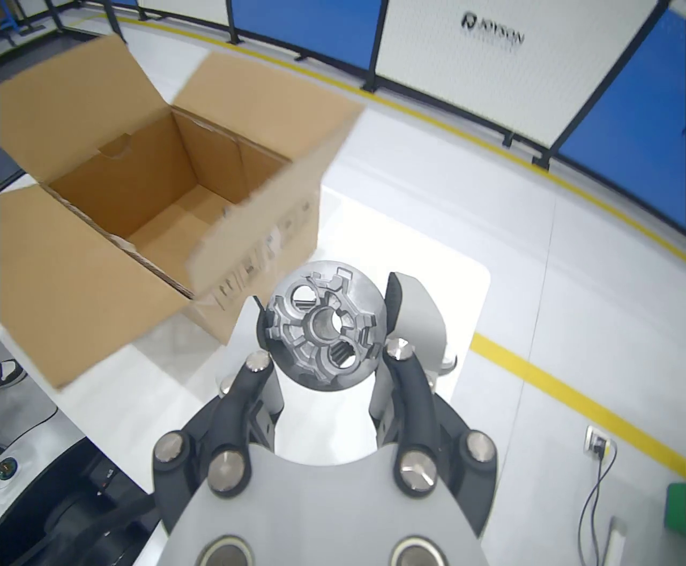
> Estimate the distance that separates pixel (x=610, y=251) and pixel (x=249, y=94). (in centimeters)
219.1 centimeters
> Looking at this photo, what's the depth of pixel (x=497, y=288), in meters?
1.273 meters
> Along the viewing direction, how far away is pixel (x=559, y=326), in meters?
1.211 meters
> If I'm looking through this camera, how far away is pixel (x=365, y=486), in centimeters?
5.8 centimeters
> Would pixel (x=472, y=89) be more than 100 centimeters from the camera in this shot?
yes
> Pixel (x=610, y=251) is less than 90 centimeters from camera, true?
no
